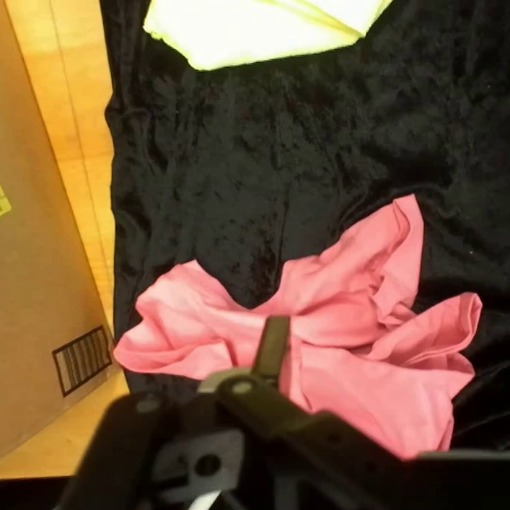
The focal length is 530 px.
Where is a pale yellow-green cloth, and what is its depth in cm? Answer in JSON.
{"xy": [228, 33], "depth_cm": 42.0}
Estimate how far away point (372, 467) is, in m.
0.084
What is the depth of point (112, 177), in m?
0.462
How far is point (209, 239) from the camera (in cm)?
47.1
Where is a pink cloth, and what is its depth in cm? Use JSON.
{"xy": [379, 370], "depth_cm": 41.6}
